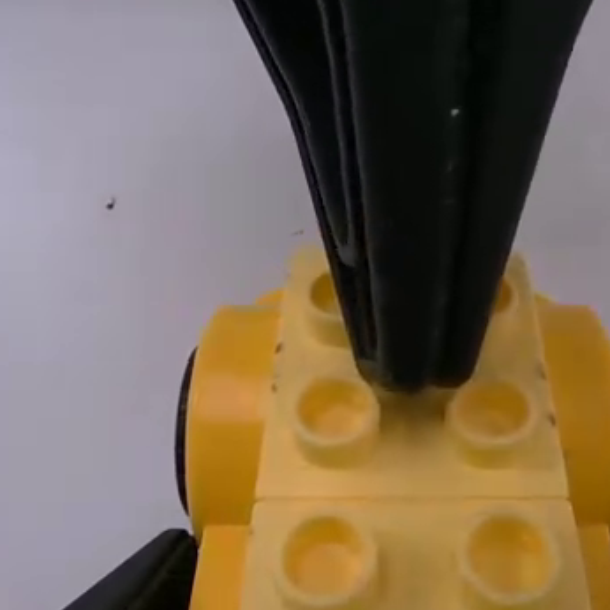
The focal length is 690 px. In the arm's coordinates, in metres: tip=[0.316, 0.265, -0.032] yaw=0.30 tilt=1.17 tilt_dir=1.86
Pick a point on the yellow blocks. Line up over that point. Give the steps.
Yellow blocks: pixel (411, 445)
Going straight down, the gripper lands at: (410, 566)
Error right in the image ≈ 0.000 m
Error up in the image ≈ 0.000 m
Image right, in the arm's axes = (cos(yaw), sin(yaw)) = (cos(0.30), sin(0.30)) = (0.955, 0.296)
Image up, in the arm's axes = (-sin(yaw), cos(yaw)) = (-0.296, 0.955)
Move = error right × image right + error up × image up = 0.000 × (0.955, 0.296) + 0.000 × (-0.296, 0.955) = (0.000, 0.000) m
Target = tip + move = (0.316, 0.265) + (0.000, 0.000) = (0.316, 0.265) m
Distance to move = √(0.000² + 0.000²) = 0.000 m
Lined up already (within 0.02 m)? 0.000 < 0.02, so yes
